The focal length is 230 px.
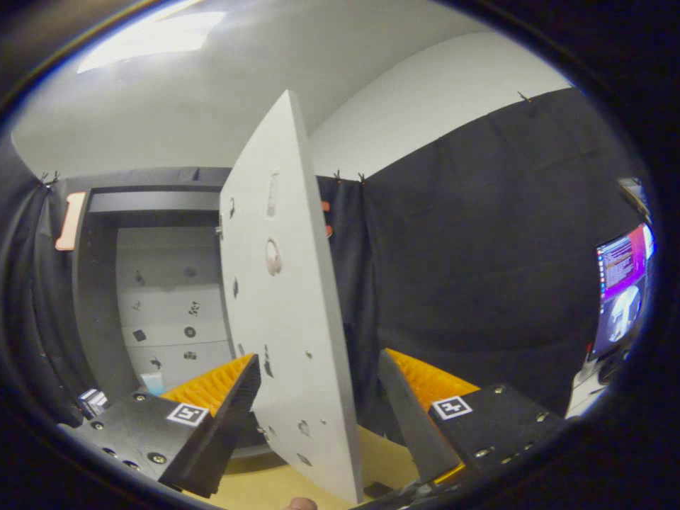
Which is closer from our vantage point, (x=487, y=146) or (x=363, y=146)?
(x=487, y=146)

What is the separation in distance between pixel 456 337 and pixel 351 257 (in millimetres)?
732

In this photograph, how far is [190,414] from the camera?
5.7 cm

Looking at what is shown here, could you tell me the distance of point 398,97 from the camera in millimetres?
1248

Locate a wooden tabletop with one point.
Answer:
(268, 488)

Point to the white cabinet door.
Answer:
(280,284)

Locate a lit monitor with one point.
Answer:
(622,290)

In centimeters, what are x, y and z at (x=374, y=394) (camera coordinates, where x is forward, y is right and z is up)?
(119.3, 23.7, -98.6)

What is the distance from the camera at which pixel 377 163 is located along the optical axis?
1.45m

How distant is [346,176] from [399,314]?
3.945ft

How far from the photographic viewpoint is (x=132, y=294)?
0.51 meters

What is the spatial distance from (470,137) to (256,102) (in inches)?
60.39

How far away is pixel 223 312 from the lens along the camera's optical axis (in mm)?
701

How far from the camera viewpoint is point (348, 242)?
131.2 centimetres

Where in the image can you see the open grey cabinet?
(98,298)

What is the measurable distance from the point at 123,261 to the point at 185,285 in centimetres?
25.5

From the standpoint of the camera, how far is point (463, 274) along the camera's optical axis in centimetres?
89.5

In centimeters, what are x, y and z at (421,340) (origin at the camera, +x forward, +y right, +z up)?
(102.1, 41.0, -47.2)

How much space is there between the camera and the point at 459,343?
0.87 meters

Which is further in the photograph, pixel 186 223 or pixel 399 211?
pixel 399 211

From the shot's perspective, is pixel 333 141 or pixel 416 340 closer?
pixel 416 340
